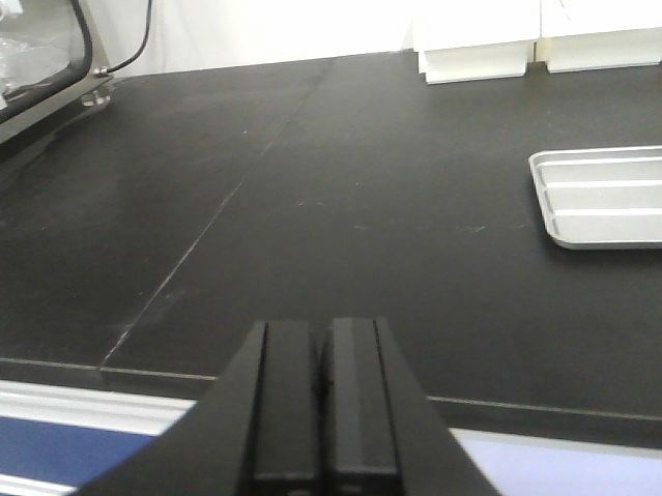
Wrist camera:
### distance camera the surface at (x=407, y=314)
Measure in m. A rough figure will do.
0.34 m

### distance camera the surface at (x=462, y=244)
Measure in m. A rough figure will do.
0.39 m

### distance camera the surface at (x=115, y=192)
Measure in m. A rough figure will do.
0.58 m

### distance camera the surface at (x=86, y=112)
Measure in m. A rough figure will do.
0.87 m

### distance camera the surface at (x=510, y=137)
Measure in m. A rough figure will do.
0.53 m

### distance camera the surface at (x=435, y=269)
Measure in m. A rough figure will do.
0.37 m

